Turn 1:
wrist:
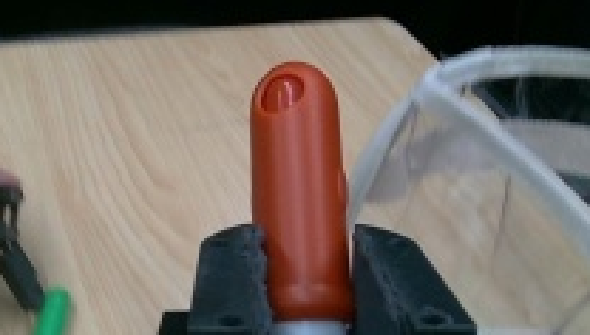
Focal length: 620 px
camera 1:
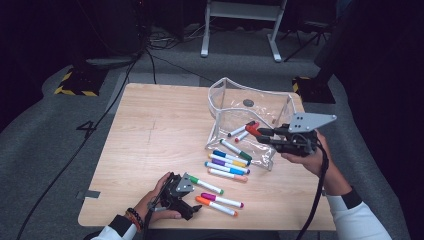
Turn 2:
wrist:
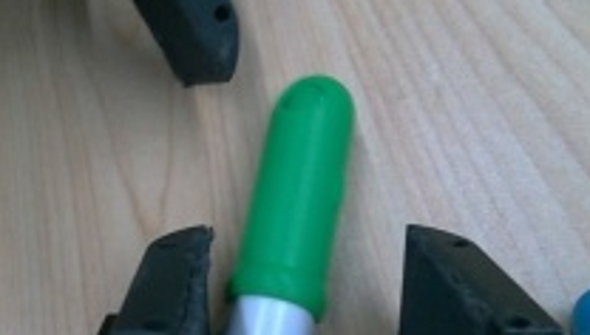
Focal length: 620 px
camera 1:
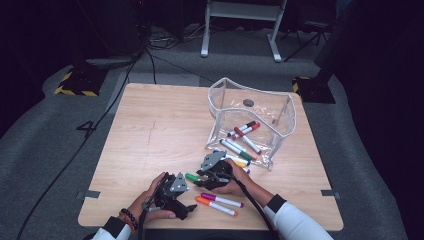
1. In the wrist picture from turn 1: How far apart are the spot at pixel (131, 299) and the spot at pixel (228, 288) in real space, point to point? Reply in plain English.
Around 314 millimetres, point to point.
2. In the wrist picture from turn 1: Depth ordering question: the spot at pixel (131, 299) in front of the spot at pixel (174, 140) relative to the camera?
yes
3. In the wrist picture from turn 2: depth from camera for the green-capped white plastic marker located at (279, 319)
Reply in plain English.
That's 94 millimetres.
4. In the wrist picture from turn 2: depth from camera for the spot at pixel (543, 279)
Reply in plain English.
Somewhere near 116 millimetres.
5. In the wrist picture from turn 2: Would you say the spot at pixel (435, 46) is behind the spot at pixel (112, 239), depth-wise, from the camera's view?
yes
